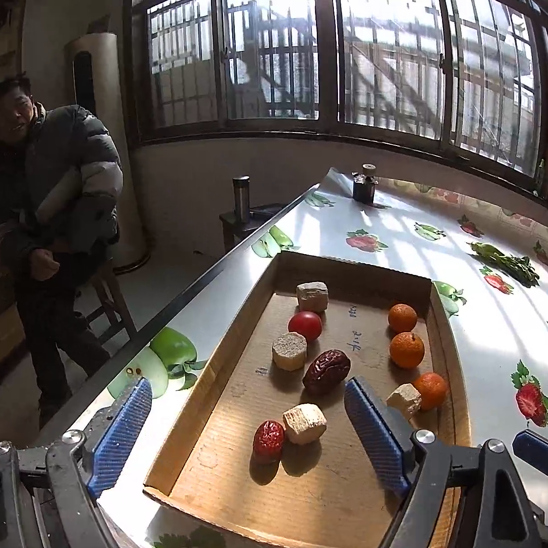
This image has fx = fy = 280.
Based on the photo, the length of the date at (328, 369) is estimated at 43mm.
